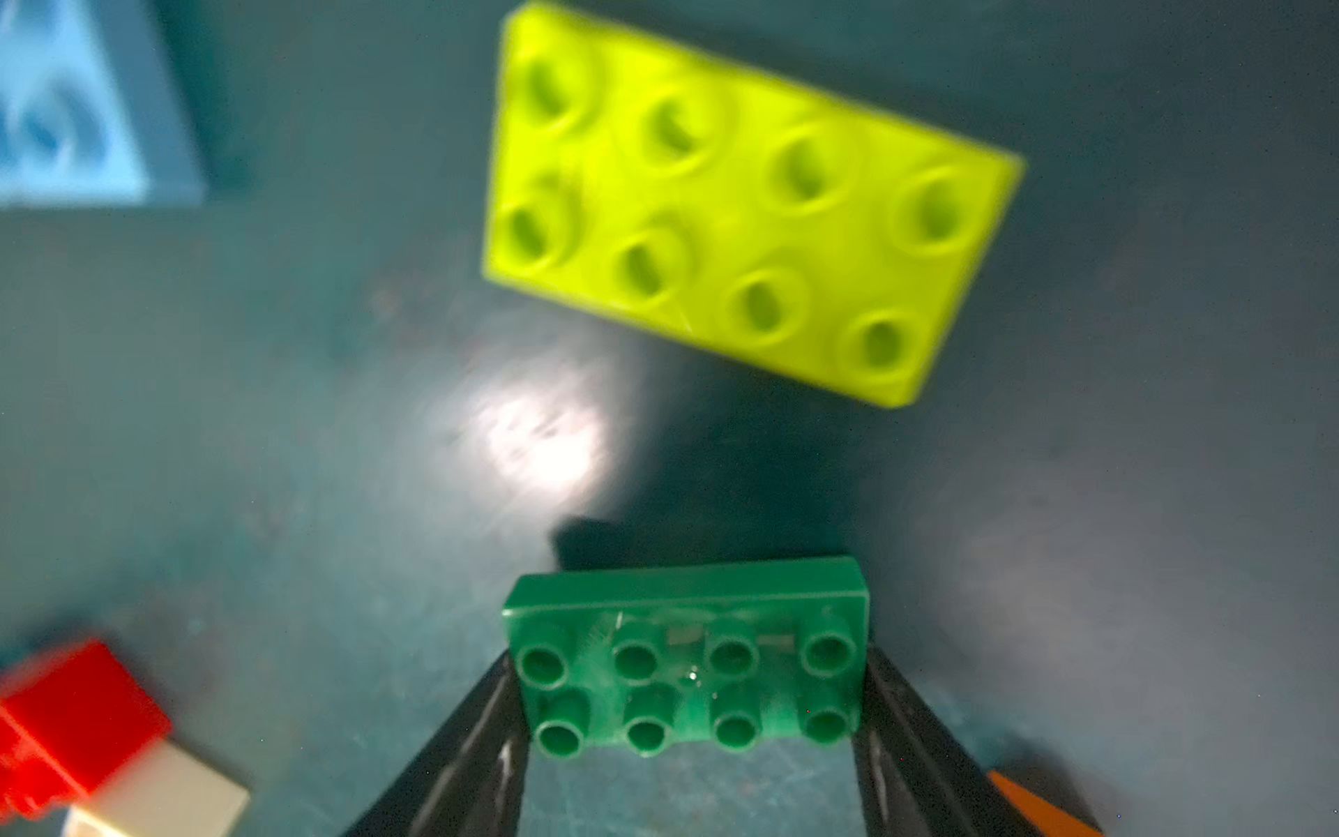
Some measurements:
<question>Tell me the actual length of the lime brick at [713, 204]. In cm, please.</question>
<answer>6.4 centimetres</answer>
